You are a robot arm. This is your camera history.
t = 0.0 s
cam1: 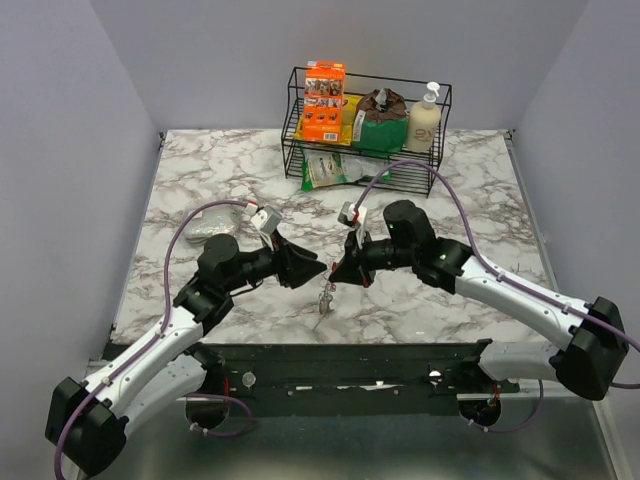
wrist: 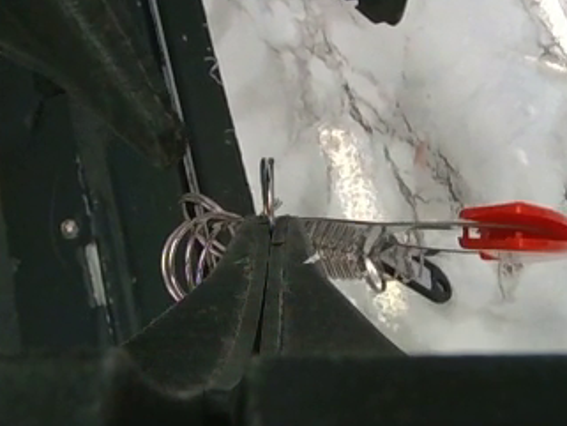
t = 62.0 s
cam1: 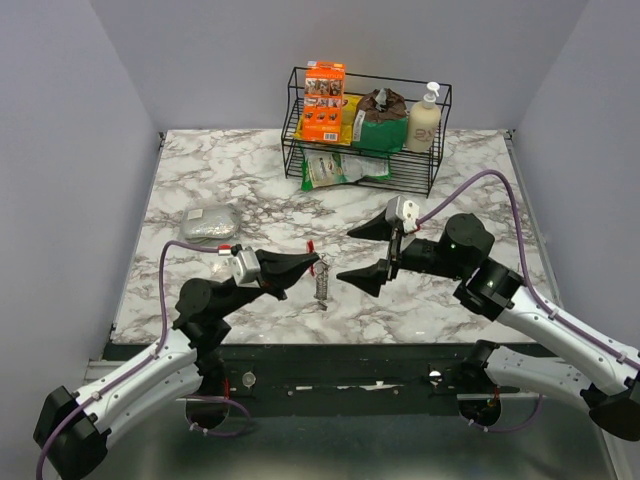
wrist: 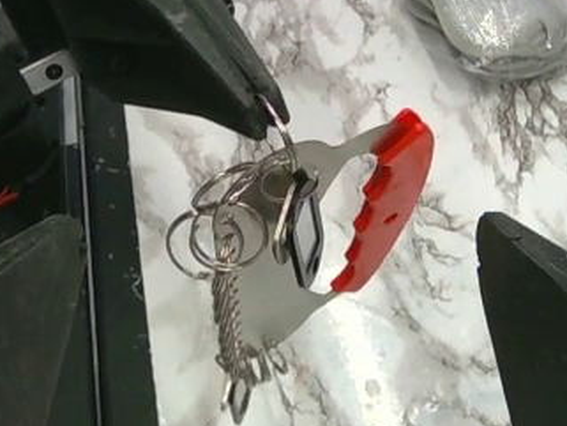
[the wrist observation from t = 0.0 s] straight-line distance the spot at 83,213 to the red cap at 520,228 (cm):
30.2
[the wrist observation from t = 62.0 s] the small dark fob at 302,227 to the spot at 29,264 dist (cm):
9.1
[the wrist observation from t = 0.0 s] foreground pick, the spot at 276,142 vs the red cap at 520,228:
red cap at 520,228
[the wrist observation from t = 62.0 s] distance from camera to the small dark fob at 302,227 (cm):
20.0
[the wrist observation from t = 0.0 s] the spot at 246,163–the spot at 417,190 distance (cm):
9.4
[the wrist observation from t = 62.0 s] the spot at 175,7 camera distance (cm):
18.5
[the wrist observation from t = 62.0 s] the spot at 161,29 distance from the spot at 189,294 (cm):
31.4
